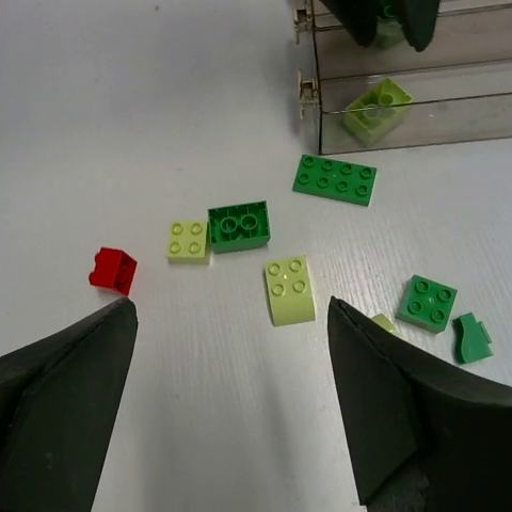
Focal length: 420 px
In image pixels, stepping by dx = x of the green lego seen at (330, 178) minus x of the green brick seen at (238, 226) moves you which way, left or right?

right

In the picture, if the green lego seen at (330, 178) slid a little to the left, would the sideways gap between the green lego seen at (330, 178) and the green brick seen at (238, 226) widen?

no

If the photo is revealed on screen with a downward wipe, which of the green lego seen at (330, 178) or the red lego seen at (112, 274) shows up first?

the green lego

